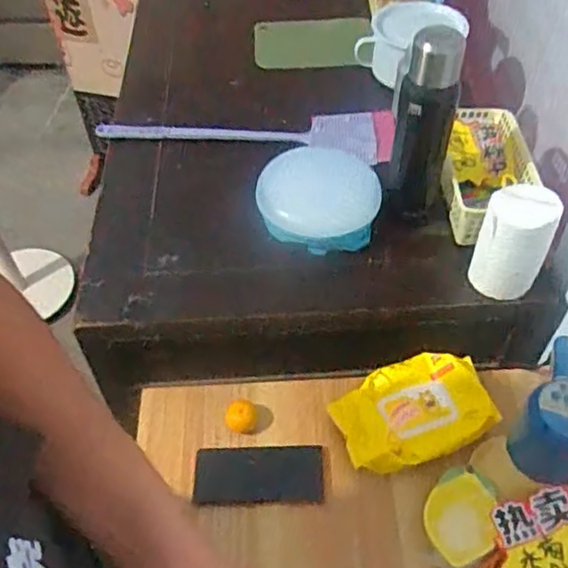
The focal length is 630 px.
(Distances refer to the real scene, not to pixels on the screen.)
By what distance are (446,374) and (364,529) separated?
8.97 inches

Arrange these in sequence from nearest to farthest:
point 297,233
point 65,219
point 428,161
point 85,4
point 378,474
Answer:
point 378,474 → point 297,233 → point 428,161 → point 85,4 → point 65,219

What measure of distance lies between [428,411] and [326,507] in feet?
0.59

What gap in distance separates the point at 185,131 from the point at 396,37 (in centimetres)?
41.9

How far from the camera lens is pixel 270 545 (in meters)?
0.76

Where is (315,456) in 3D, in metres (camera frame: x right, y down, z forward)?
(0.041, 0.227, 0.831)

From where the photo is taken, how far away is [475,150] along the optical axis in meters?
1.02

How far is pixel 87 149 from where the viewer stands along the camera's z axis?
251.6 cm

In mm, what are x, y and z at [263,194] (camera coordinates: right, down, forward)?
(-30, -133, 939)

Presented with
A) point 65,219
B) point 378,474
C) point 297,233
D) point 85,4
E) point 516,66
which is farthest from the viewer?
point 65,219

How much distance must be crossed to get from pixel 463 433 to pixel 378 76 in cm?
76.1

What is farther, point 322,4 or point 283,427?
point 322,4

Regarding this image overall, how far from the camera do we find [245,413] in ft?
2.74

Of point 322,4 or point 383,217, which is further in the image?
point 322,4

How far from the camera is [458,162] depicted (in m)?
1.00

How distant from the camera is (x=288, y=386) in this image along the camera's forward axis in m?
0.88

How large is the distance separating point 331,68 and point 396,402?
78.3 centimetres

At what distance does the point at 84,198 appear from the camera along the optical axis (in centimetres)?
238.1

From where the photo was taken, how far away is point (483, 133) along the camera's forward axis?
1.07 meters

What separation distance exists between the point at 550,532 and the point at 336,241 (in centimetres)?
44.3

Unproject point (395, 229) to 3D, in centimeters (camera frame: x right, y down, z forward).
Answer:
(17.0, -8.3, 96.4)

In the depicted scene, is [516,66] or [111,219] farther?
[516,66]

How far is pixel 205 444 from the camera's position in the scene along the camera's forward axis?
85.1 centimetres
